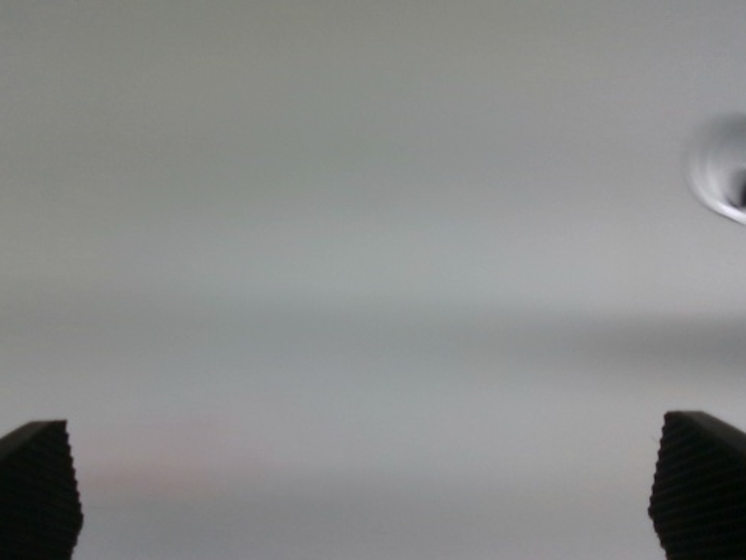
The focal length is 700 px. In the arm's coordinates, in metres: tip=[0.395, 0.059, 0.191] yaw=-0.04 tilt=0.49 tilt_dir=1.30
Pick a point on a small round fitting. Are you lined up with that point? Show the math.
Small round fitting: at (745, 173)
Going straight down, the gripper lands at: (302, 405)
Error right in the image ≈ 0.218 m
Error up in the image ≈ 0.115 m
Image right, in the arm's axes = (cos(yaw), sin(yaw)) = (cos(-0.04), sin(-0.04)) = (0.999, -0.040)
Image up, in the arm's axes = (-sin(yaw), cos(yaw)) = (0.040, 0.999)
Move = error right × image right + error up × image up = 0.218 × (0.999, -0.040) + 0.115 × (0.040, 0.999) = (0.222, 0.106) m
Target = tip + move = (0.395, 0.059) + (0.222, 0.106) = (0.617, 0.165) m
Length of the move = √(0.222² + 0.106²) = 0.246 m
Lined up (within 0.02 m)? 0.246 ≥ 0.02, so no
